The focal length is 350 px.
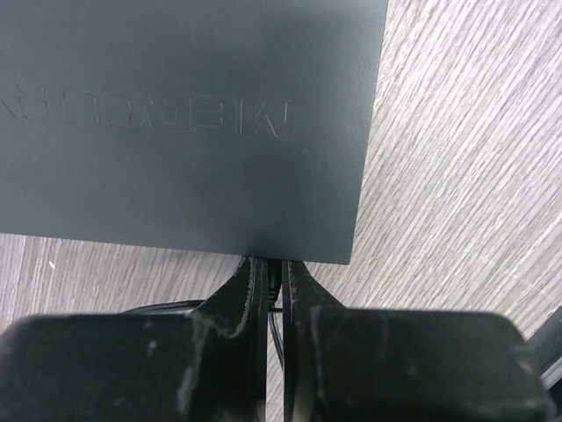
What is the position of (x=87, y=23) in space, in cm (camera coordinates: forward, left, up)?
(10.4, 5.9, 5.8)

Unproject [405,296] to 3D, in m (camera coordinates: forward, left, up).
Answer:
(0.154, -0.055, -0.037)

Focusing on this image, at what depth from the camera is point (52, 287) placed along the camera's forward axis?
169 millimetres

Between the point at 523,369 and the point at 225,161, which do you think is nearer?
the point at 523,369

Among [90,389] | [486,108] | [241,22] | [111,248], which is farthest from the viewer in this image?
[111,248]

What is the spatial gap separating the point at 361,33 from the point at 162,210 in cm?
8.6

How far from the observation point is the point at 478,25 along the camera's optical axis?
115 mm

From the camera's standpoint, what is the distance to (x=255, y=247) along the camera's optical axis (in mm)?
125

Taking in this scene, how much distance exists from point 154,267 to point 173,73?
91 mm

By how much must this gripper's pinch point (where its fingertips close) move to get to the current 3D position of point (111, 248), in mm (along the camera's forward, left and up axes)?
(8, 75, 2)

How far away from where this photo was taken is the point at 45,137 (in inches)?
4.62

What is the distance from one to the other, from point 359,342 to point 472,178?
0.405 ft

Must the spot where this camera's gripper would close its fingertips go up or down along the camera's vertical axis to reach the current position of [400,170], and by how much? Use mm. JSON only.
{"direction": "up", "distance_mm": 35}

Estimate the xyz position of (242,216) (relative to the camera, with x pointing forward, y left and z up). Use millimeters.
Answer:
(121, 14, -1)

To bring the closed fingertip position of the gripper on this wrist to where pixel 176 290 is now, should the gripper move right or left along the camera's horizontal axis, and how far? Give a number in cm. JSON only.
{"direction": "left", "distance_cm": 4.6}

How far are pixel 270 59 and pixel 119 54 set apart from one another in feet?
0.155

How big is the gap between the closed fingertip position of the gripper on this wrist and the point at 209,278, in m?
0.034

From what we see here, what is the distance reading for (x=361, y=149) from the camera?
4.32 inches

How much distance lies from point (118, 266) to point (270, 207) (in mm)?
88

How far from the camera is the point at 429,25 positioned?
4.58 inches

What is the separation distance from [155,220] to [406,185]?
0.315ft

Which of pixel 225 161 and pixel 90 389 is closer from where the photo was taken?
pixel 90 389

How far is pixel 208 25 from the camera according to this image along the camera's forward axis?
0.099m

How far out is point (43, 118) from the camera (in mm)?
115

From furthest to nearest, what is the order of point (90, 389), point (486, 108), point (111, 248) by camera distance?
point (111, 248) → point (486, 108) → point (90, 389)

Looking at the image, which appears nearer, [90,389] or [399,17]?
[90,389]

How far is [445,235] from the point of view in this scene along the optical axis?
0.142 m
